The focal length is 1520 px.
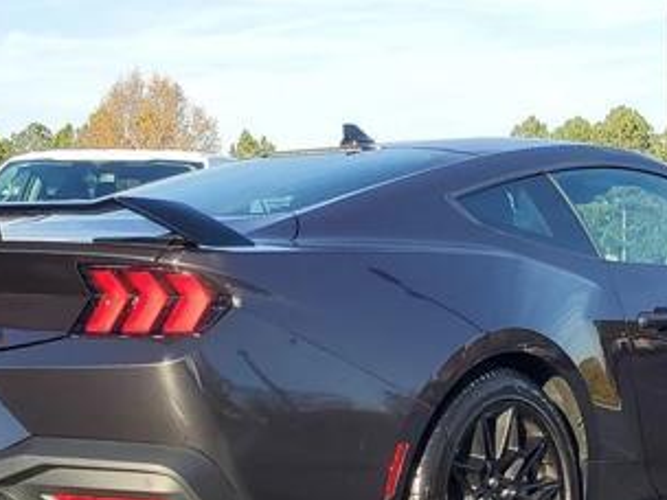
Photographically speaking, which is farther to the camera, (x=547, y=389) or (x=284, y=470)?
(x=547, y=389)

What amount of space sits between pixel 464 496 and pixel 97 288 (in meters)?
1.20

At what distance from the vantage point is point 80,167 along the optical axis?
40.8 ft

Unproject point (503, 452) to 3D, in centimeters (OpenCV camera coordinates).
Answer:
(49, 58, 432)

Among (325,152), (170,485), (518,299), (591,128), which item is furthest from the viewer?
(591,128)

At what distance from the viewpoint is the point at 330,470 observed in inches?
152

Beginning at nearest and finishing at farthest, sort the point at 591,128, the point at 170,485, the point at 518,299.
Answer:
the point at 170,485 → the point at 518,299 → the point at 591,128

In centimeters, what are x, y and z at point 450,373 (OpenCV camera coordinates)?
(32, 34, 411)

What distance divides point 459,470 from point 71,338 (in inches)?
45.3

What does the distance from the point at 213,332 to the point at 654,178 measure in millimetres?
2224

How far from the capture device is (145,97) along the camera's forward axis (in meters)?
76.6

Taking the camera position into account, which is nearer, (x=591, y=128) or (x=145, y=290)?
(x=145, y=290)

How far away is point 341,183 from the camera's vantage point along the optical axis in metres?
4.58

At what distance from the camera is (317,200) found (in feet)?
14.4

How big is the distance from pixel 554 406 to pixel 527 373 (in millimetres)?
126

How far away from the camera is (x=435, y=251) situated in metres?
4.30

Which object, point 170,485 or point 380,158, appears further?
point 380,158

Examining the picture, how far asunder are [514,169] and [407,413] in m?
1.14

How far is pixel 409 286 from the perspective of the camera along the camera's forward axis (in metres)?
4.13

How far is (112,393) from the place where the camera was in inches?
145

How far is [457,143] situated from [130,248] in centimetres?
162

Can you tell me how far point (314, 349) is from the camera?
384cm

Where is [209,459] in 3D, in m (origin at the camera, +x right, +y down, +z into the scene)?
(-0.30, 0.51, 3.68)
